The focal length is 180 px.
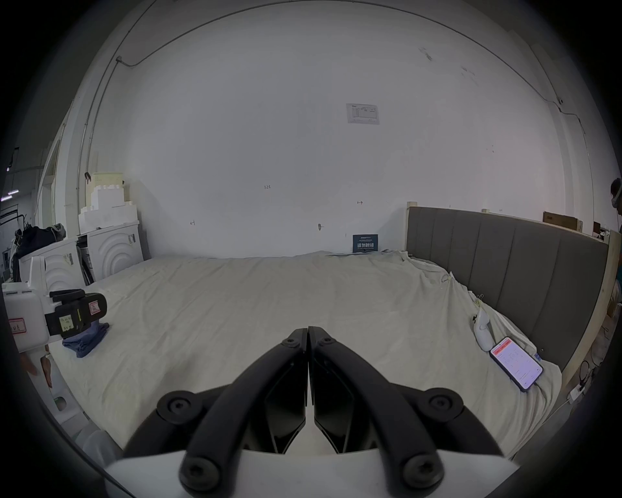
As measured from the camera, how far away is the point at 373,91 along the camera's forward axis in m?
0.954

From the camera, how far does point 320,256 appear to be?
3.663ft

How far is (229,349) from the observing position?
1.252ft

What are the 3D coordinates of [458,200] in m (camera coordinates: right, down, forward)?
(1.151, -0.382, 1.113)

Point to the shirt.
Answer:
[87, 339]

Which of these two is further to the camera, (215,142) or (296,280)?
(215,142)

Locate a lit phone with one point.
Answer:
(517, 368)

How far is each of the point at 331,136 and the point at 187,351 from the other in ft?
4.291

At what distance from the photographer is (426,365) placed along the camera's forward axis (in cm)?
29.2

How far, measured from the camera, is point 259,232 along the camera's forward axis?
123.4 centimetres

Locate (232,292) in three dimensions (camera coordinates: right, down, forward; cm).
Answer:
(-31.1, 17.0, 66.7)

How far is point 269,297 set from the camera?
0.634 metres

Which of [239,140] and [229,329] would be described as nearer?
[229,329]

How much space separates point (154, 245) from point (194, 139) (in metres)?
1.004

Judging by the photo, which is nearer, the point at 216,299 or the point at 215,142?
the point at 216,299

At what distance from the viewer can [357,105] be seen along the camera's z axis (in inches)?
39.12

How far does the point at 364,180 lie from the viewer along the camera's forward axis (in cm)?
112.9

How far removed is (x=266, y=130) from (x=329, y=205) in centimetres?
68.1

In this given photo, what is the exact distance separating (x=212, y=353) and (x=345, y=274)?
61.2 centimetres
